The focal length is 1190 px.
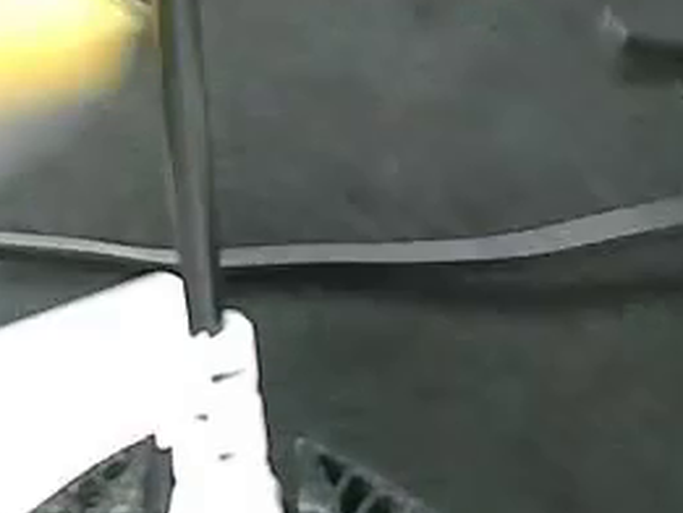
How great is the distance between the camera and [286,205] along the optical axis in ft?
0.69

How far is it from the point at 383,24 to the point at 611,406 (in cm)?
8.2

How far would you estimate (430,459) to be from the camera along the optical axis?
0.633 feet

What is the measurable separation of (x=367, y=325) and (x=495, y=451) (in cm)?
3.0

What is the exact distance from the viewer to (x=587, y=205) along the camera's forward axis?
0.680 ft

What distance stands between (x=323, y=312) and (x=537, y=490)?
0.05m

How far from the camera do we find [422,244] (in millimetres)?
203

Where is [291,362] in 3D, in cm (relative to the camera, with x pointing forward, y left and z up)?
(20.0, 0.8, -1.8)

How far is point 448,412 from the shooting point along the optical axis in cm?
19.6

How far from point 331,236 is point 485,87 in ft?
0.13

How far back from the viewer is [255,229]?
0.21m

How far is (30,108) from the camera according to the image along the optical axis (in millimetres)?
111

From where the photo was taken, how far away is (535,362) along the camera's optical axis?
19.8cm

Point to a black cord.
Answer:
(174, 30)

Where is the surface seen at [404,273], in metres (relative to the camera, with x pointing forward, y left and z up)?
(0.205, -0.011, -0.003)
